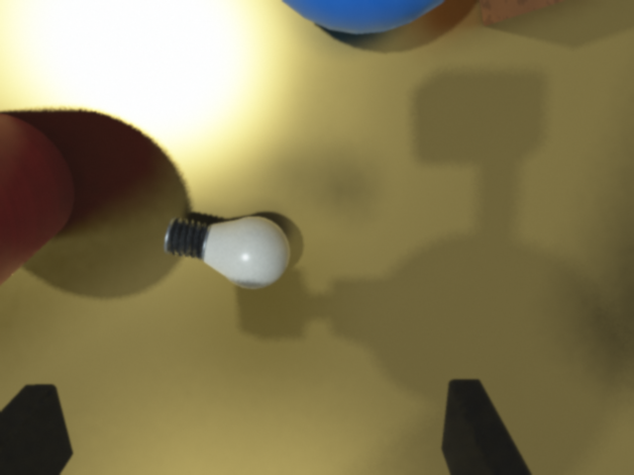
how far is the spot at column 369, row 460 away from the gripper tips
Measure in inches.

5.7

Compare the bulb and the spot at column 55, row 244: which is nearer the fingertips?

bulb

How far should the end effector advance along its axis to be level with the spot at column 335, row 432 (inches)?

3.5

